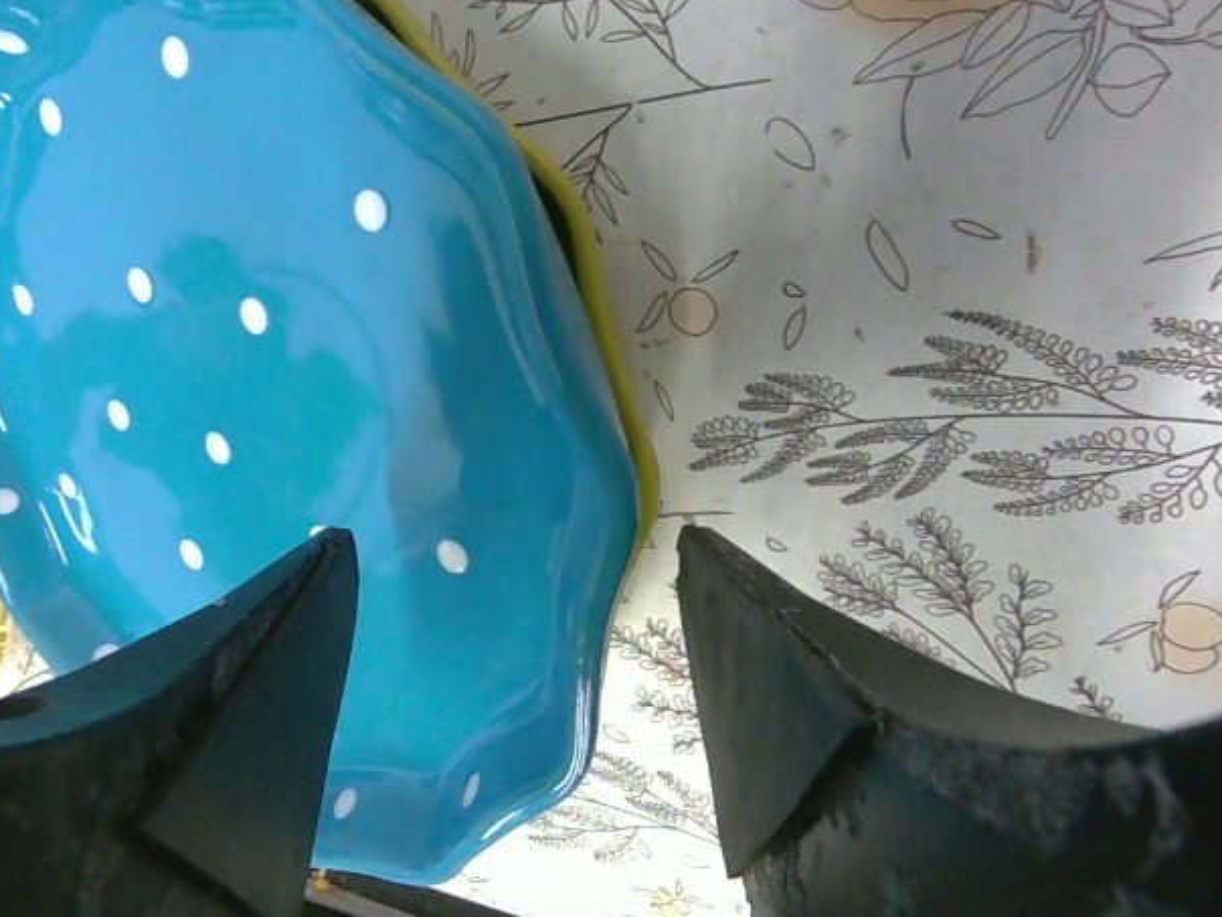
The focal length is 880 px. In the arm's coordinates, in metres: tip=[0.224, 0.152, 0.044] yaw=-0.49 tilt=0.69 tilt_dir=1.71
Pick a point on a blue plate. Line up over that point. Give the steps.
Blue plate: pixel (221, 351)
Spot straight below the gripper: (531, 534)
Error right in the picture ≈ -0.074 m
Error up in the picture ≈ 0.024 m
Picture right, in the arm's axes = (cos(yaw), sin(yaw)) = (cos(-0.49), sin(-0.49)) = (0.882, -0.471)
Picture up, in the arm's axes = (-sin(yaw), cos(yaw)) = (0.471, 0.882)
Move = error right · picture right + error up · picture up = -0.074 · (0.882, -0.471) + 0.024 · (0.471, 0.882) = (-0.054, 0.056) m
Goal = tip + move = (0.224, 0.152) + (-0.054, 0.056) = (0.170, 0.208) m
Length of the move = √((-0.054)² + 0.056²) = 0.078 m
Lined up before moving (within 0.02 m)? 0.078 ≥ 0.02, so no
